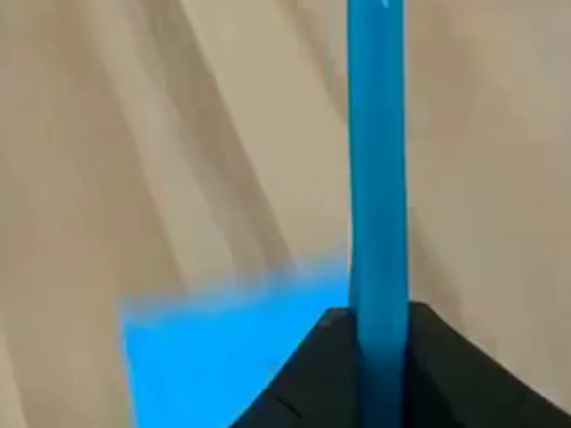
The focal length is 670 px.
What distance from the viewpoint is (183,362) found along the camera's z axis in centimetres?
24.5

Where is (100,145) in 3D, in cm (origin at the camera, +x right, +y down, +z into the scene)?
(-8.5, -3.1, 30.8)

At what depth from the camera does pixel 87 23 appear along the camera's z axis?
12.95 inches

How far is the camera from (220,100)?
286 millimetres

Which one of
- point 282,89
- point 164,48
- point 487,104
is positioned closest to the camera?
point 487,104

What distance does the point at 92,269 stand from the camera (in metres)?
0.293

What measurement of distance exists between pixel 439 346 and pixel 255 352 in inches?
6.02

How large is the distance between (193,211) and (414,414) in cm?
20.5

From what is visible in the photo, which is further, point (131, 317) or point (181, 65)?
point (181, 65)

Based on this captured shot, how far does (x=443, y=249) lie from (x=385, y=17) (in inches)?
6.15

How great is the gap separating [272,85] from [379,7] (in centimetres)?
19.3

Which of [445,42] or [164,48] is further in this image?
[164,48]

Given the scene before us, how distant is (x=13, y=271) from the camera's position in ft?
1.024

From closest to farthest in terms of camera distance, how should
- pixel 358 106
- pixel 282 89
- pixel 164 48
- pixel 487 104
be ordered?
pixel 358 106
pixel 487 104
pixel 282 89
pixel 164 48

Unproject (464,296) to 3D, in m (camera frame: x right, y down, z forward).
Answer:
(0.061, 0.028, 0.225)

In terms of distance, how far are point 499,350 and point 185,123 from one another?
0.159 metres

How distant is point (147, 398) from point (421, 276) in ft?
0.360

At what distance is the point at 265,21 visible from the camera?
0.934ft

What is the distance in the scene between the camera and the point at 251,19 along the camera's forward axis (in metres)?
0.288

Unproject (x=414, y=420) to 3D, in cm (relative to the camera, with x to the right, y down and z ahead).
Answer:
(1.6, 2.6, 8.2)

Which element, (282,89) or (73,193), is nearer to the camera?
(282,89)

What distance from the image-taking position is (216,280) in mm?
266

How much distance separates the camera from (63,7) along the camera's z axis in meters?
0.339
